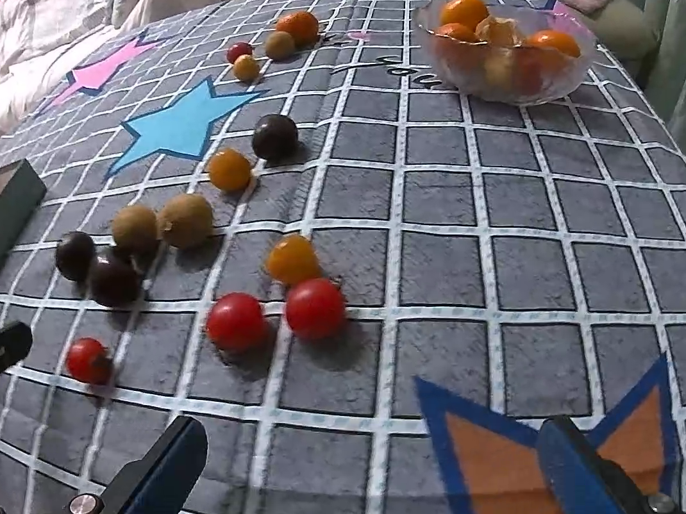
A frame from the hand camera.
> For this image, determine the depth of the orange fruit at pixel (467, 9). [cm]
Somewhere near 21.3 centimeters.
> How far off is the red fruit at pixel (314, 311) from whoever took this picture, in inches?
It's 5.3 inches away.
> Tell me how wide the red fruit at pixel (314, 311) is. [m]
I'd say 0.021 meters.
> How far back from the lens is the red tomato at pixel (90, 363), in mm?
Close to 132 millimeters.
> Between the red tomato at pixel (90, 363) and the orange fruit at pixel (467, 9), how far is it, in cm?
My estimate is 30.7 centimeters.
